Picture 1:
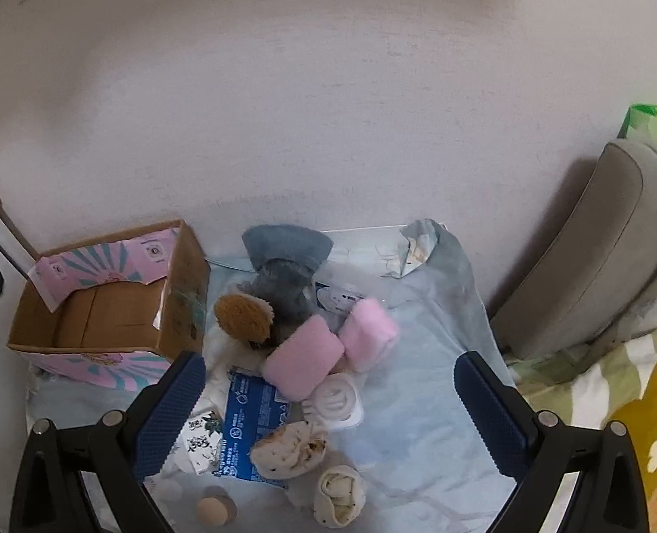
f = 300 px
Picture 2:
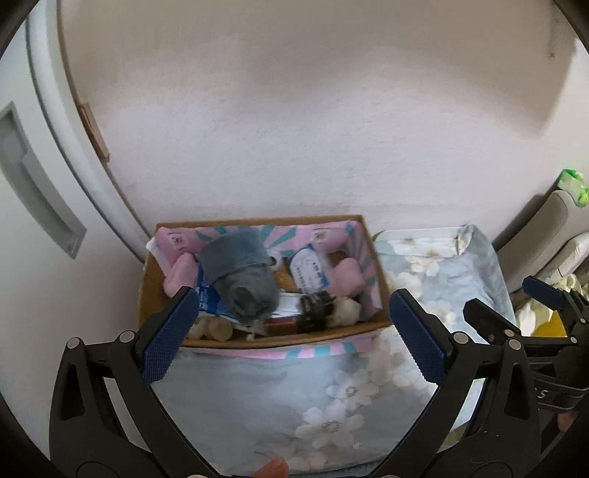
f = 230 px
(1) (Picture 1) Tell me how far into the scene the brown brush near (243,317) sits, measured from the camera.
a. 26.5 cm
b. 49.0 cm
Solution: a.
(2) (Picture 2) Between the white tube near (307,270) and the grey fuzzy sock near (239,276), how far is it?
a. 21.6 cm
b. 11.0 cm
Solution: b.
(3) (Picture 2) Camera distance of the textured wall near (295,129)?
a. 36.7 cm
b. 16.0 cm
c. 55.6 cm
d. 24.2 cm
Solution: d.
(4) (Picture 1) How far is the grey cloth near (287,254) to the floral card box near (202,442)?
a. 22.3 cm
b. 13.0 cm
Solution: a.
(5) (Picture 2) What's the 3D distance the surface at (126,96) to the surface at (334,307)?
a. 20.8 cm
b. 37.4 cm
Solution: b.
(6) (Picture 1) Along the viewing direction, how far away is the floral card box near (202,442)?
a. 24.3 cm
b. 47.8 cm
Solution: a.
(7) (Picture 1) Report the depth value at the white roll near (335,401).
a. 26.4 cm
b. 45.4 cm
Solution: a.
